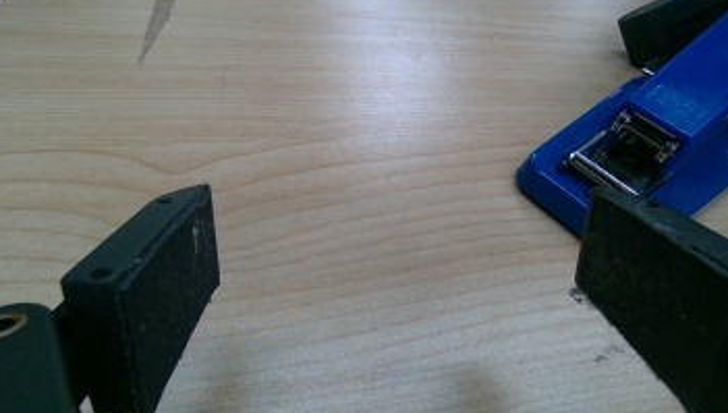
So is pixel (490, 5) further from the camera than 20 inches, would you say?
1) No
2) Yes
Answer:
1
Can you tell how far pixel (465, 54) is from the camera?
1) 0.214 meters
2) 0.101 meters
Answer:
1
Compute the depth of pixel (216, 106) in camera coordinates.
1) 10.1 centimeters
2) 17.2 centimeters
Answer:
2
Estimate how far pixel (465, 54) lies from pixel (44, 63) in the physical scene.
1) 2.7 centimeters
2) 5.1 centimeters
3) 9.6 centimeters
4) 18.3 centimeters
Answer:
4
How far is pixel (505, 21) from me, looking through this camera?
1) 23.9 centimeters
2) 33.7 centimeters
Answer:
1
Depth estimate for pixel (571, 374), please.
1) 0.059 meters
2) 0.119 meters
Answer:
2
